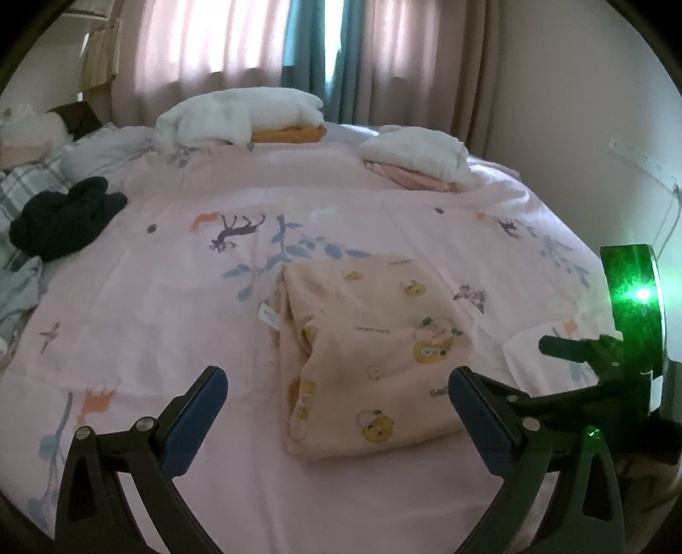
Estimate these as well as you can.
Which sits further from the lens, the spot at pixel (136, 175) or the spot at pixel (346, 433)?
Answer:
the spot at pixel (136, 175)
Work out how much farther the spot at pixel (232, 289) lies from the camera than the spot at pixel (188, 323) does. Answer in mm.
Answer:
44mm
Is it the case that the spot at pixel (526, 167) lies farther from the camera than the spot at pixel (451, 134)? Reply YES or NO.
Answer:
NO
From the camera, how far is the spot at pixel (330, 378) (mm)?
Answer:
185mm
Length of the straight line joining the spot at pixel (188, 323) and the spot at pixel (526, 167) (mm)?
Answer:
1668mm
